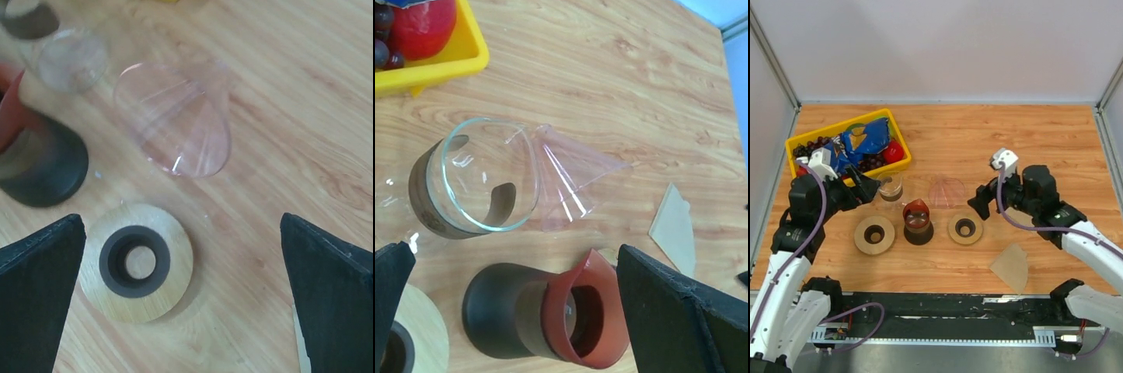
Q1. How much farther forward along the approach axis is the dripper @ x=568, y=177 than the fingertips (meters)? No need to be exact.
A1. 0.24

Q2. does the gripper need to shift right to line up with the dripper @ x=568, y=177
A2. yep

